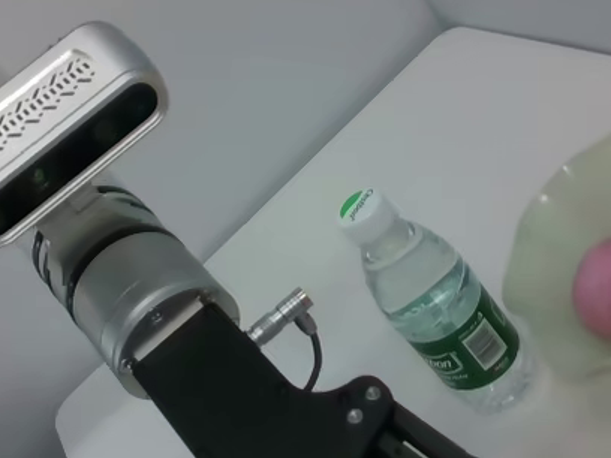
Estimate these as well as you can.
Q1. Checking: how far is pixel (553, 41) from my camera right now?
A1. 33.5in.

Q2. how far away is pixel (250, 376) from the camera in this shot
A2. 14.8in.

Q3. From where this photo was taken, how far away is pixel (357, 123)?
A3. 38.0in.

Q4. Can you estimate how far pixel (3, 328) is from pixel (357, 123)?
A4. 16.6in.

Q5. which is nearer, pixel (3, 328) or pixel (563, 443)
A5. Pixel (563, 443).

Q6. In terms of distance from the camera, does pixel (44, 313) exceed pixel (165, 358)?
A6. Yes.

